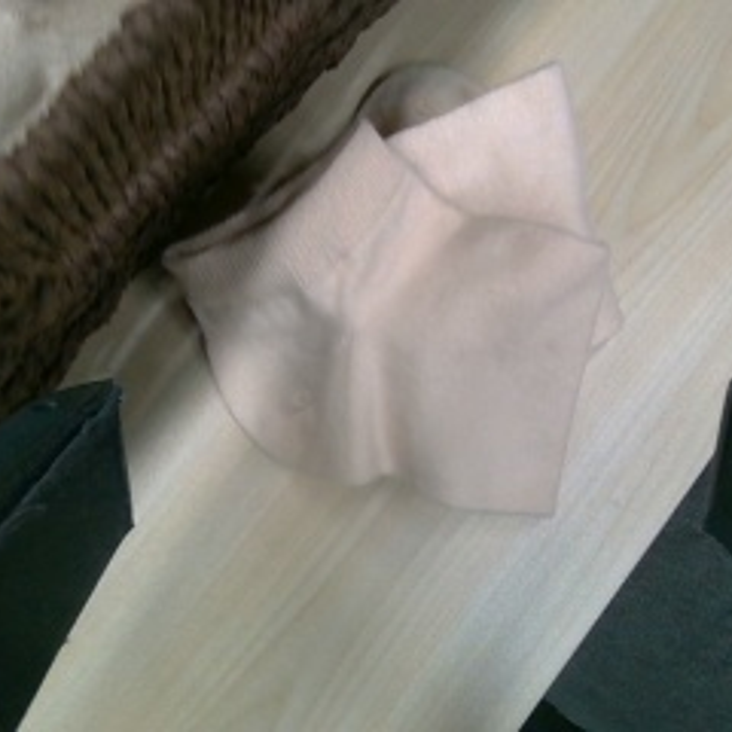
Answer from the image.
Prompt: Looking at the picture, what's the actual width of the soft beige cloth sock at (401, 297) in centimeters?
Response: 11.1

